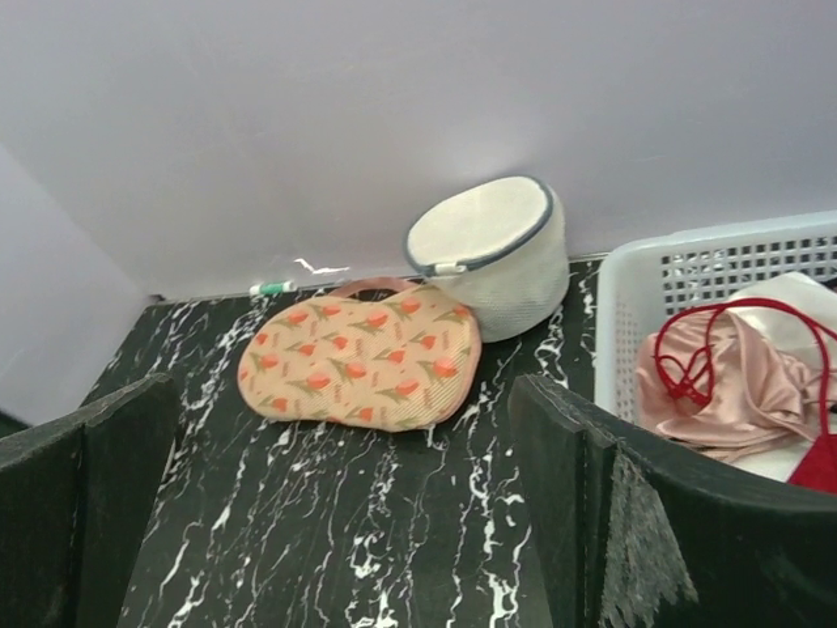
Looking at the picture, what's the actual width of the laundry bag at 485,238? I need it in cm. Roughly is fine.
14
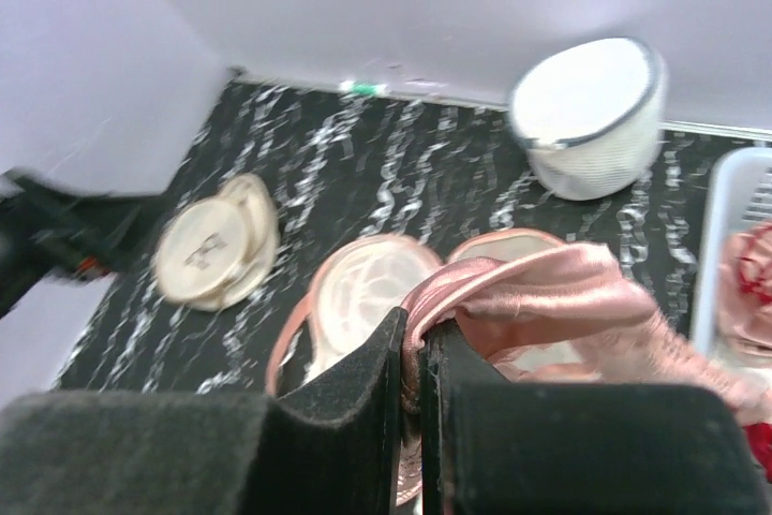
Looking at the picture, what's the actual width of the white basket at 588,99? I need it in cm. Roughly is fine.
16
